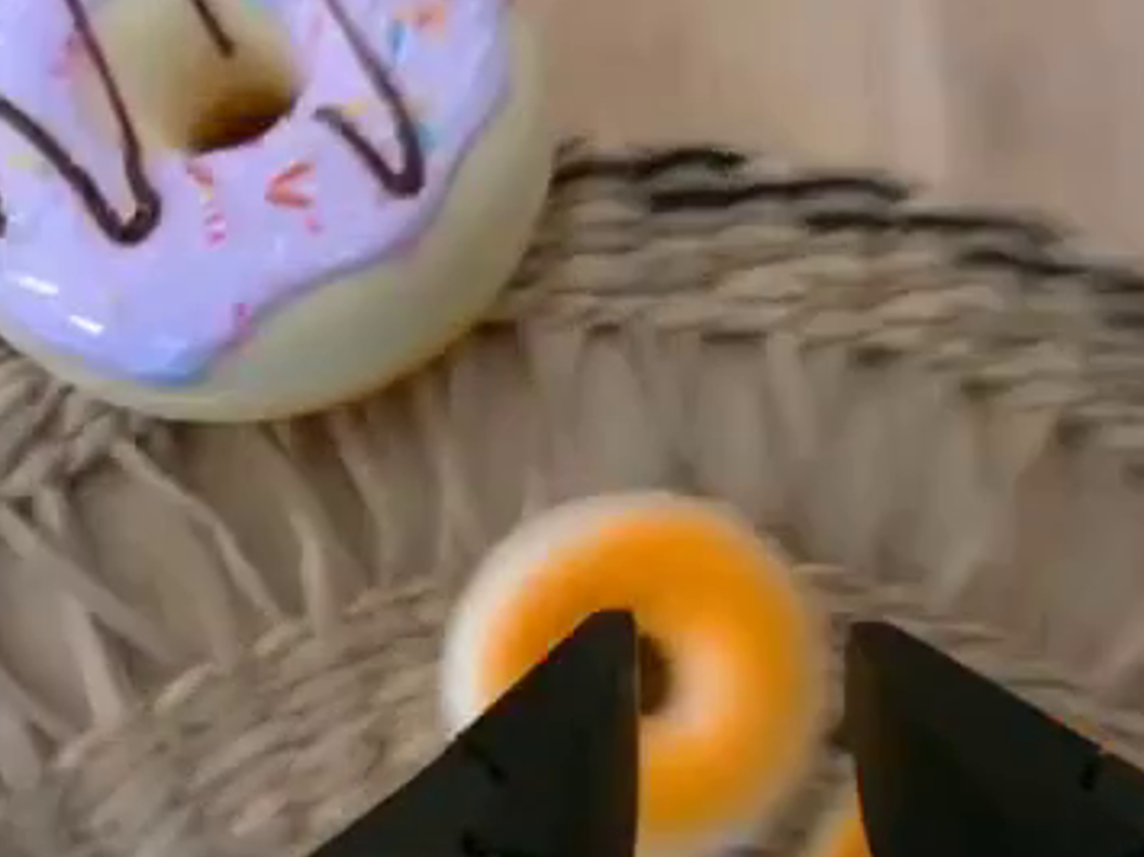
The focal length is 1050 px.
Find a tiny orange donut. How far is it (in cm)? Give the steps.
Pixel: (655, 555)
Endpoints: (498, 549), (798, 777)
Size in the image = sqrt((798 - 498)^2 + (777 - 549)^2) = 377 px
Actual size: about 5.0 cm
Depth = focal length * actual size / size in the image = 1050 * 5.0 / 377 = 13.9 cm
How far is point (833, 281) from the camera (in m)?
0.17
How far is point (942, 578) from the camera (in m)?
0.16
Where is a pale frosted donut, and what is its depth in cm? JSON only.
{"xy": [233, 146], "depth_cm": 14.2}
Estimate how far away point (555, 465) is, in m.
0.16
